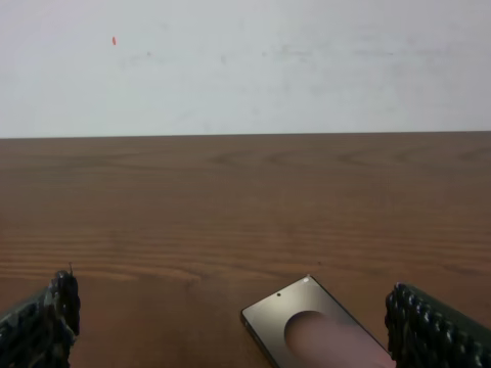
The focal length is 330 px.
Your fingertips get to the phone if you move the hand 5.5 centimetres right, 14.8 centimetres down and 11.0 centimetres forward.
